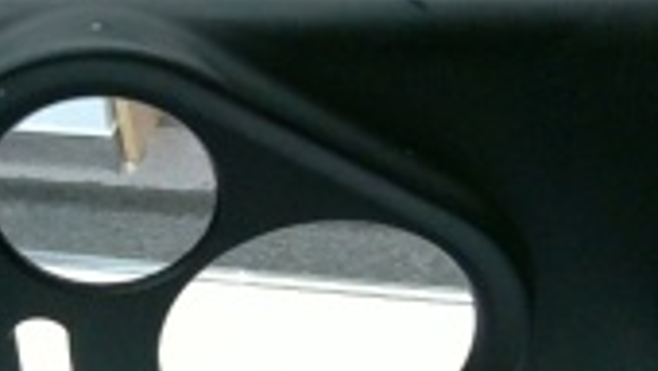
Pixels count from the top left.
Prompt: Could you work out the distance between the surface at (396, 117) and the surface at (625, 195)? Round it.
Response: approx. 1 inch

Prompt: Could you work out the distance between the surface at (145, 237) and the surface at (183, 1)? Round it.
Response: approx. 57 inches

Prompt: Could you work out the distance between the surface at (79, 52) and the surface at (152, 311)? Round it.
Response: approx. 1 inch

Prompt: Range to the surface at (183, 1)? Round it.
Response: approx. 3 inches

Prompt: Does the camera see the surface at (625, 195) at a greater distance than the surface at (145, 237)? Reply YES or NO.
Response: NO

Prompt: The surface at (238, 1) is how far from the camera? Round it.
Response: approx. 3 inches

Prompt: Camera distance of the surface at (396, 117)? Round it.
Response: approx. 3 inches

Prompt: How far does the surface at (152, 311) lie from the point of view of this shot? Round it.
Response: approx. 3 inches

